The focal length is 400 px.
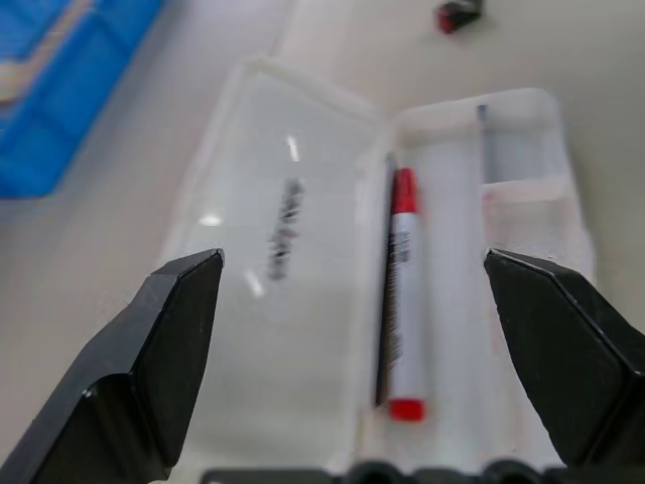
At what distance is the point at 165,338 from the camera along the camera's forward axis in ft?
0.225

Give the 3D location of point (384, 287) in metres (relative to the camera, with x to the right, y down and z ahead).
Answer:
(0.030, 0.021, 0.189)

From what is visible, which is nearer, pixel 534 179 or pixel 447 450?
pixel 447 450

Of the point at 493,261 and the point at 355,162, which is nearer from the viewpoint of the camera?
the point at 493,261

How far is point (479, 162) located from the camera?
212 millimetres

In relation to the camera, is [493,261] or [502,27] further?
[502,27]

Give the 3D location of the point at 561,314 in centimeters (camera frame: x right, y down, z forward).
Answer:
(4.4, 1.3, 7.3)

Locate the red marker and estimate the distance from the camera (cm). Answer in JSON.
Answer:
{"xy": [404, 291], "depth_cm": 18.7}

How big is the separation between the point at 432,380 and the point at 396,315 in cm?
3.2

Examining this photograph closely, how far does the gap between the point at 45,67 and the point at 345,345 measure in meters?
0.330

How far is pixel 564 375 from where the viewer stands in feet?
0.238

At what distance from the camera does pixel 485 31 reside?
0.871 ft

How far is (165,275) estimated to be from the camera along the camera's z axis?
7.8 centimetres

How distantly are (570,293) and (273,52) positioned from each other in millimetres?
328

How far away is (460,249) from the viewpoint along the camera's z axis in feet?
0.633

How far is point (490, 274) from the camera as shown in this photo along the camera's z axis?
0.101 meters

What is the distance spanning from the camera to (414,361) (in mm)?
171

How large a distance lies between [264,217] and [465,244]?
97 millimetres
